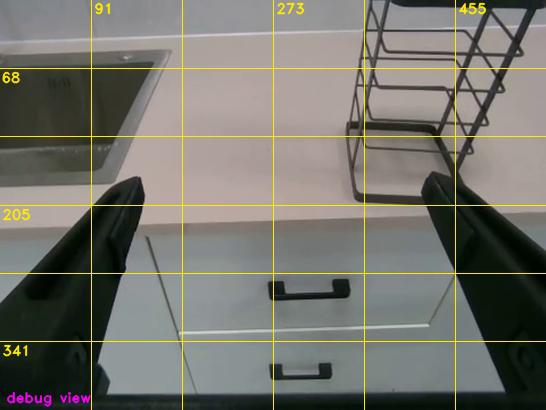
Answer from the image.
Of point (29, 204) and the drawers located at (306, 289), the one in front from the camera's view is point (29, 204).
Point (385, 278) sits 469 millimeters from the camera.
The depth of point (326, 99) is 550 millimeters.
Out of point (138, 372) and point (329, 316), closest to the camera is point (329, 316).
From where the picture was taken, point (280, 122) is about 499 millimeters away.
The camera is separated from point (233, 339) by 555 millimeters.
